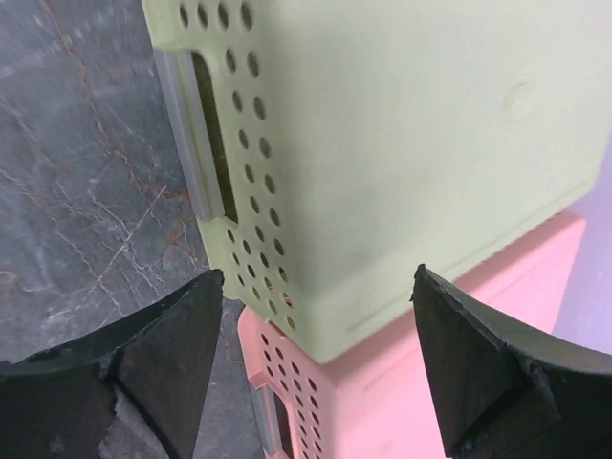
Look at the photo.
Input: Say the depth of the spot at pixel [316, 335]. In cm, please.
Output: 18.4 centimetres
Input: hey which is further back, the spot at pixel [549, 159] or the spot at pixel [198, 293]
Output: the spot at pixel [549, 159]
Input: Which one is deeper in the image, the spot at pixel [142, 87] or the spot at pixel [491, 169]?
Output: the spot at pixel [491, 169]
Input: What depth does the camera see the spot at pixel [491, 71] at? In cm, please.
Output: 17.9 centimetres
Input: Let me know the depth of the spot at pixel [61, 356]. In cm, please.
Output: 7.5 centimetres
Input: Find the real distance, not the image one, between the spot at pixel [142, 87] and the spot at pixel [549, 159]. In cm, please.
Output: 22.8 centimetres
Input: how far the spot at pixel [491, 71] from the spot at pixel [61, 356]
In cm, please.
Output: 18.7 centimetres
